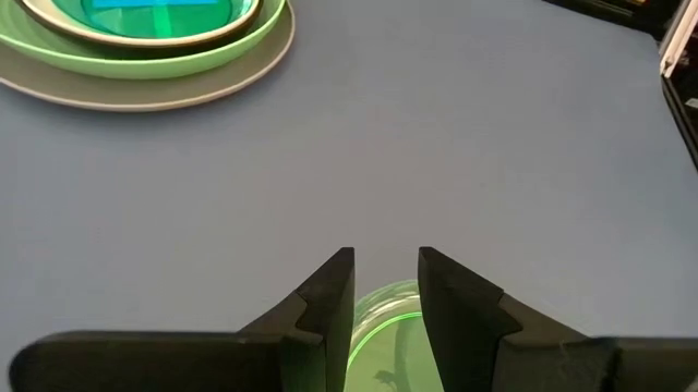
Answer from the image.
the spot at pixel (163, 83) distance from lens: 0.266 m
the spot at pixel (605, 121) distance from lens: 0.397 m
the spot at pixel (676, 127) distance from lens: 0.421 m
